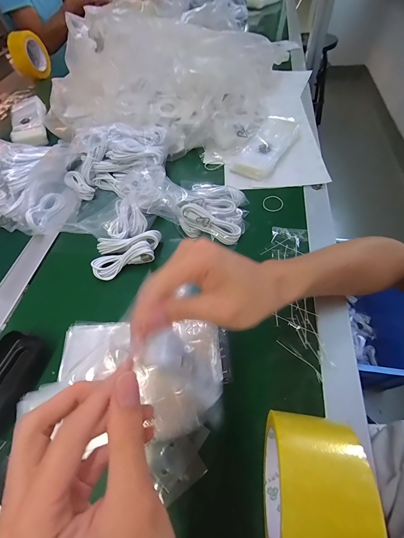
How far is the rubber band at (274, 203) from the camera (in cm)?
43.6
